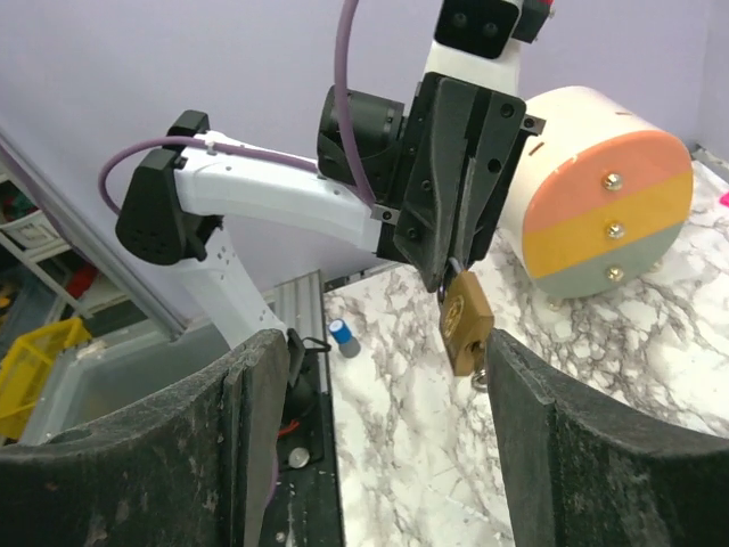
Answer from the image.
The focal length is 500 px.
Input: Which is nearer to the camera, would you say: the surface at (418, 472) or the surface at (23, 318)?
Output: the surface at (418, 472)
Input: Any idea how far the surface at (320, 254) is from the surface at (11, 49), in cm?
Output: 52.8 cm
Input: From the camera's point of view, is the surface at (239, 483) or the surface at (656, 262) farther away?
Output: the surface at (656, 262)
Input: Work out how far the surface at (400, 457) is from the camera's viewpoint. Answer in cm.
Output: 63.7 cm
Input: How far is the surface at (11, 49) from me, looking through this camera, in cm?
Output: 66.4 cm
